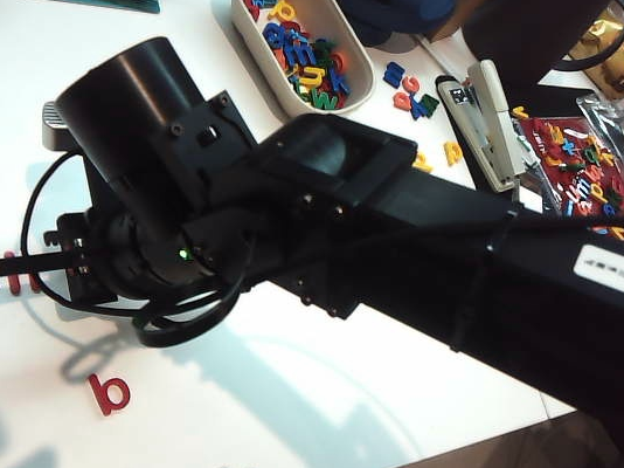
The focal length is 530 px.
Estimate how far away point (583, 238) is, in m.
0.177
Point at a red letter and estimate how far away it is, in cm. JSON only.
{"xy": [108, 405], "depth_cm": 38.8}
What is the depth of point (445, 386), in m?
0.532
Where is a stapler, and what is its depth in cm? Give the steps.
Position in the image: (477, 105)
Opposite edges: (468, 83), (512, 188)
Size in pixels = √((512 − 468)² + (188 − 83)²) = 114 px
Actual size ≈ 14.6 cm
Depth = focal length × actual size ÷ size in pixels = 530 × 14.6 ÷ 114 = 67.9 cm
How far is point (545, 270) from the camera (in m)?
0.166
